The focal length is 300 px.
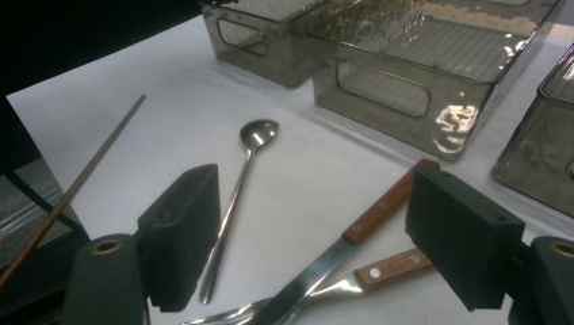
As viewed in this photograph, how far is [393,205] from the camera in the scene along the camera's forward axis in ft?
0.676

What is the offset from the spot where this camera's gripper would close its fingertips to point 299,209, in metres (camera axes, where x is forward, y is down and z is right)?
(0.114, 0.029, 0.001)

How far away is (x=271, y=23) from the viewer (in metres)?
0.290

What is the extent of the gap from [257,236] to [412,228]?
5.35 inches

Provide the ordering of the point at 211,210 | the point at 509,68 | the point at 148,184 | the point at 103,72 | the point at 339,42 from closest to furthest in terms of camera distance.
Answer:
the point at 211,210
the point at 509,68
the point at 339,42
the point at 148,184
the point at 103,72

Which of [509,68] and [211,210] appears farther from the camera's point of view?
[509,68]

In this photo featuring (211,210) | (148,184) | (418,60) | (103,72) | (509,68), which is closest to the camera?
(211,210)

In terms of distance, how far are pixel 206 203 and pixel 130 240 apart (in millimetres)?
24

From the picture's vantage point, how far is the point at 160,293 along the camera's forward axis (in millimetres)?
69

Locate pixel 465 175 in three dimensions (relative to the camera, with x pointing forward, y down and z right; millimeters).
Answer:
(230, 10, 140)

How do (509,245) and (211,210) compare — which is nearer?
(509,245)

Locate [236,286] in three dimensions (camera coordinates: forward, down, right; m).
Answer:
(0.191, 0.081, -0.033)

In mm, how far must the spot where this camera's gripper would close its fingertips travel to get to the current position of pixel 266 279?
108

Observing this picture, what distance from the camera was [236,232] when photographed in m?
0.219

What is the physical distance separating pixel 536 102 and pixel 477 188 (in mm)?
73

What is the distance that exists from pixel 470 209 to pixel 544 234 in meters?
0.174

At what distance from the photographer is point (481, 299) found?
0.071 m

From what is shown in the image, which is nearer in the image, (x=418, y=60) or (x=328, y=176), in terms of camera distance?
(x=328, y=176)

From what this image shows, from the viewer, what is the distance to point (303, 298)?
174 mm

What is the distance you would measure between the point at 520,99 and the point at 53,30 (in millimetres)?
933

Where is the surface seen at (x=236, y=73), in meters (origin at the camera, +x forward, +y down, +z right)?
(0.376, -0.113, -0.064)

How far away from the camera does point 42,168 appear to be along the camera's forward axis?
1.192m

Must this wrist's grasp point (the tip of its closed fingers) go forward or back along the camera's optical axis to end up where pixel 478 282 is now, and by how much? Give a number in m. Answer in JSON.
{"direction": "back", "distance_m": 0.042}

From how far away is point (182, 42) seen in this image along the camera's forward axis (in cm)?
45.8

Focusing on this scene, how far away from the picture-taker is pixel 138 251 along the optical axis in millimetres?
65

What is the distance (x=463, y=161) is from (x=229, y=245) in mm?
197

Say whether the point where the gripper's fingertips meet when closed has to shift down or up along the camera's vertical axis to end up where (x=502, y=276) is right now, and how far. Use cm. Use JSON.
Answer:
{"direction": "down", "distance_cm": 2.0}
